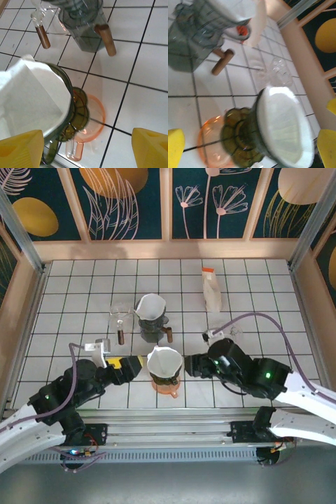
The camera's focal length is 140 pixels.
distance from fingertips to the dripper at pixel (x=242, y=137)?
About 5.0 inches.

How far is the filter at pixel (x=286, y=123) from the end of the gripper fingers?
4.6 inches away.

